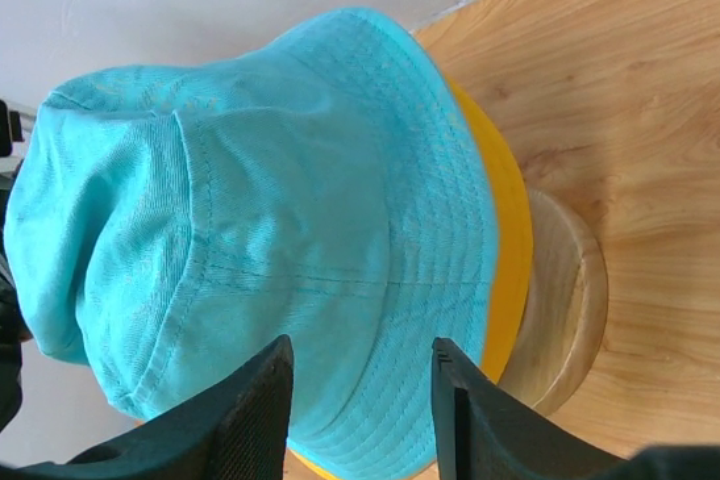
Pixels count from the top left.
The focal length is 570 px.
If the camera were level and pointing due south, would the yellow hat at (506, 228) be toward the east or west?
west
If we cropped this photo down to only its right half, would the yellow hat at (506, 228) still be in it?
yes
